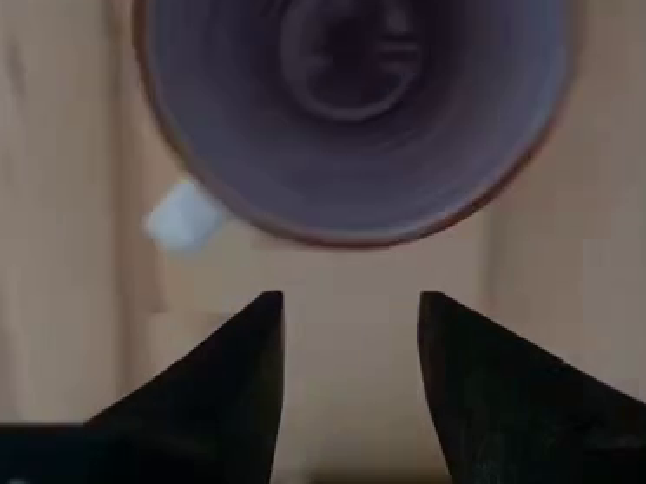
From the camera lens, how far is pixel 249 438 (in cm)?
7.2

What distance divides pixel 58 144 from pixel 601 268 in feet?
0.695

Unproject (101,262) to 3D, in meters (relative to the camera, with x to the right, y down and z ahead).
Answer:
(-0.089, 0.008, 0.224)

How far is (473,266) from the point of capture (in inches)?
8.49

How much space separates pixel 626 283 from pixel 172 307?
0.178 meters

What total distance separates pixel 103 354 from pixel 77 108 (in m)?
0.102

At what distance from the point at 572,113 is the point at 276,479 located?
0.196 m

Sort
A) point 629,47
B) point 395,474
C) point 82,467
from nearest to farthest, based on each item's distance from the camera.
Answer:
point 82,467, point 629,47, point 395,474

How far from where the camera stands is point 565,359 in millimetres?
227

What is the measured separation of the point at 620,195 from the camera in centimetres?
20.7

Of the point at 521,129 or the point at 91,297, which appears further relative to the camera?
the point at 91,297

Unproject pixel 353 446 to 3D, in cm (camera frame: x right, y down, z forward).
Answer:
(1.3, 8.9, 24.8)

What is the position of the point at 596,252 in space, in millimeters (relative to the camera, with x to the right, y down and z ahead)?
(103, 4, 213)

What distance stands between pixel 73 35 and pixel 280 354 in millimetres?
160

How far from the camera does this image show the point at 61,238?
0.726 feet

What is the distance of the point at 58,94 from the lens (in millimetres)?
204

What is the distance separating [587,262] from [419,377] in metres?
0.081

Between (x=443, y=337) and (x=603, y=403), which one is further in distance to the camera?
(x=443, y=337)

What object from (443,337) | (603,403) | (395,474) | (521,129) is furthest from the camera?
(395,474)

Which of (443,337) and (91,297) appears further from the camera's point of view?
(91,297)

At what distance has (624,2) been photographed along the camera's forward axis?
18.9 cm

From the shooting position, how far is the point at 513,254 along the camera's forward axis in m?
0.215

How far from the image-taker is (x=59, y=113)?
0.206 meters
